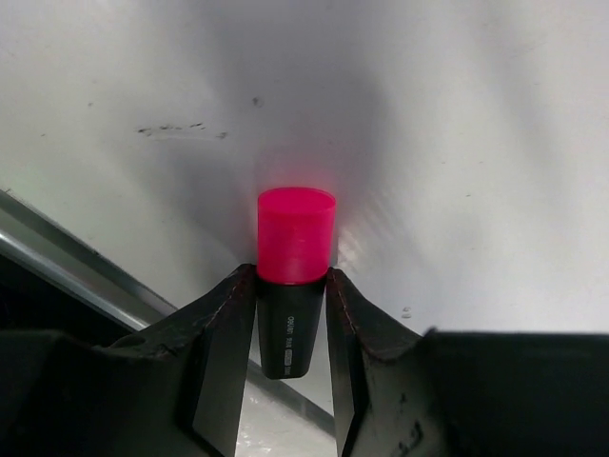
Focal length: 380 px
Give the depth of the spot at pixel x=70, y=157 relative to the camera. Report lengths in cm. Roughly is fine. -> around 12 cm
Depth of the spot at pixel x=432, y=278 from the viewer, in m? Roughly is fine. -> around 0.16 m
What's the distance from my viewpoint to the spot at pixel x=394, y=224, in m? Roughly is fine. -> around 0.14 m
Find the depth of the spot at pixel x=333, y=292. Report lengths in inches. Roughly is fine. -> around 4 in
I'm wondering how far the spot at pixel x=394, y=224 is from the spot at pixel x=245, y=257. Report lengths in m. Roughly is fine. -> around 0.06 m
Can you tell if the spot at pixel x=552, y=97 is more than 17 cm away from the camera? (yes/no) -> no
